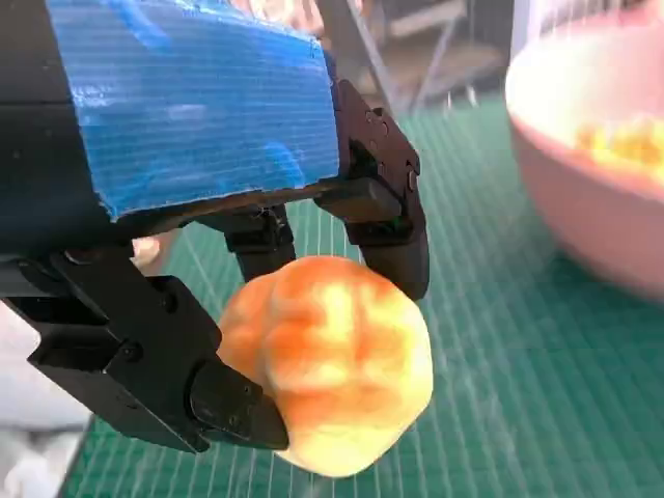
Operator: Which lies at a shorter distance from the camera: the surface at x=320, y=436 or the surface at x=517, y=325?
Robot: the surface at x=320, y=436
Operator: how far away is the surface at x=516, y=199 from the camera in this shot
Round it. Don't use digits.
Robot: twelve inches
Operator: How far from the surface at x=516, y=199 is the surface at x=24, y=476? Round it. Don't use digits.
Robot: fourteen inches
